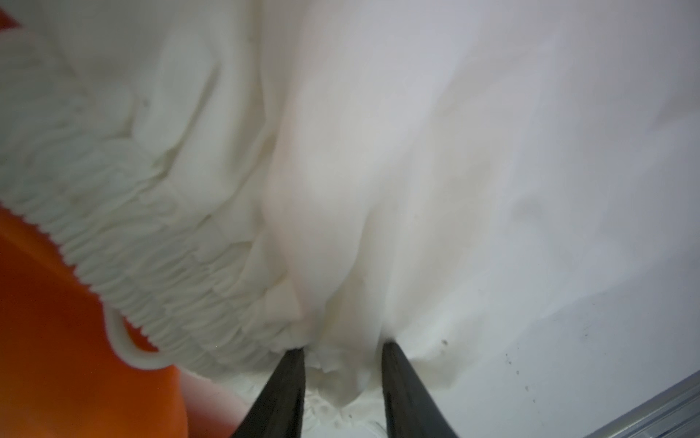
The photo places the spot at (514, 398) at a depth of 0.17 metres.
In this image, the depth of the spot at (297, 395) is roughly 0.08 metres.
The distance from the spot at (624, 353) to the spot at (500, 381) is 0.10 metres.
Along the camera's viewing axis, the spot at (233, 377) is 0.10 metres out.
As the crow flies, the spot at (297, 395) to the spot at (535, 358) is 0.17 metres.
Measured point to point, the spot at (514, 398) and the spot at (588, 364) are 0.06 metres apart.
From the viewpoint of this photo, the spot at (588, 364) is 0.17 metres away.
